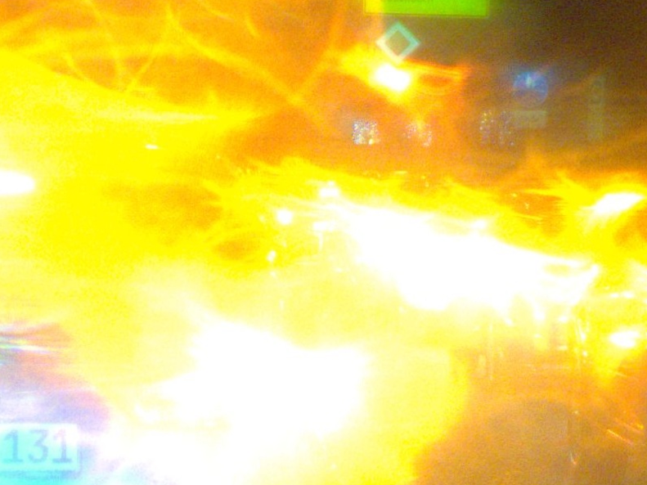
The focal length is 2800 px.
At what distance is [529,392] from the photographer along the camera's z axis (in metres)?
19.2

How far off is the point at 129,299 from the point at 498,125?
40755mm

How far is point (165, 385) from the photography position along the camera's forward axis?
6.13 meters

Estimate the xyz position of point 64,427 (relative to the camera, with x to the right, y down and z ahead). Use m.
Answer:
(-0.57, 0.40, 6.14)

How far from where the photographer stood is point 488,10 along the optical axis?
5047cm

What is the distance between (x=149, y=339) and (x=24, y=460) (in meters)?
0.38

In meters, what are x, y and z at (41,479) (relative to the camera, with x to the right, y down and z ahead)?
(-0.61, 0.51, 6.05)

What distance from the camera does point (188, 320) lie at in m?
6.16

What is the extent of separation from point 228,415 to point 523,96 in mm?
40725

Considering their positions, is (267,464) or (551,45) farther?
(551,45)

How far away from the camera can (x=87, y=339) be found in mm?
6101

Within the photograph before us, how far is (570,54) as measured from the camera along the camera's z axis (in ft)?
153

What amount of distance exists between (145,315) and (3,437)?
408 millimetres

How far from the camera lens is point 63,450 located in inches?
239

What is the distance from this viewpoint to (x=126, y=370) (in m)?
6.12

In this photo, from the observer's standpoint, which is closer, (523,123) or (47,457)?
(47,457)

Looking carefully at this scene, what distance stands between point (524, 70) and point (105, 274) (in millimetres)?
40719

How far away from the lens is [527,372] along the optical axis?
19.2 m

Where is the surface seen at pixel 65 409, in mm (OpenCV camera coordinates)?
(-563, 361, 6100)

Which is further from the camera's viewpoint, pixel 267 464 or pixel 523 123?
pixel 523 123

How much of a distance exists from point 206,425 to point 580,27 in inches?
1761
